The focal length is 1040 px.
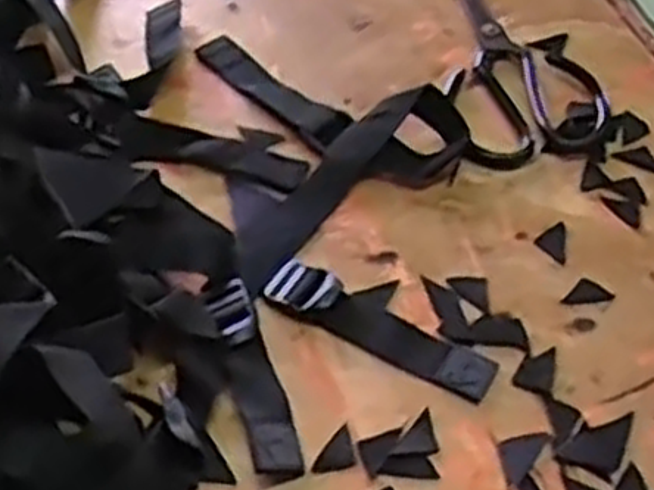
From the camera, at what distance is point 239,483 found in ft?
1.65

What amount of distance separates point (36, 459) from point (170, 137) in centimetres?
23.9

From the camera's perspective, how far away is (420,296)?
1.845 ft

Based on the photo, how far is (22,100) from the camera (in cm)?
53.2

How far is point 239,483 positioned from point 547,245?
21.4cm

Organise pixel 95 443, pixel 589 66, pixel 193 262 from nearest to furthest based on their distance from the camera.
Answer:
pixel 95 443 → pixel 193 262 → pixel 589 66

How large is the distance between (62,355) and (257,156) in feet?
0.68

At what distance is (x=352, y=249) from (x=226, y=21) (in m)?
0.21

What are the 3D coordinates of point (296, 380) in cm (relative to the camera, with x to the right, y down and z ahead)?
(-1.5, 6.8, 53.4)

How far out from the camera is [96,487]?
1.463 ft

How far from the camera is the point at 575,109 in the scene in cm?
63.3

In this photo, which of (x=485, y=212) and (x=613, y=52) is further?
(x=613, y=52)

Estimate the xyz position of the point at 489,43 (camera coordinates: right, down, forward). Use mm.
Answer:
(106, -133, 676)

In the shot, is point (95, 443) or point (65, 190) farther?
point (65, 190)

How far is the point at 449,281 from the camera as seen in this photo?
56.7 centimetres

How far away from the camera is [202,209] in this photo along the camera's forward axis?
601 mm

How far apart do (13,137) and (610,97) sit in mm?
356

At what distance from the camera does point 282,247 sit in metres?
0.58

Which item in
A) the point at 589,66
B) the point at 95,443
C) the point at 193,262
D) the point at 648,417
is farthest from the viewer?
the point at 589,66

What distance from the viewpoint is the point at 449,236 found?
0.58 metres

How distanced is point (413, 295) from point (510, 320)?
5.4 cm

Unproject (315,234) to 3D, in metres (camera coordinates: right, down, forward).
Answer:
(-0.006, -0.006, 0.590)
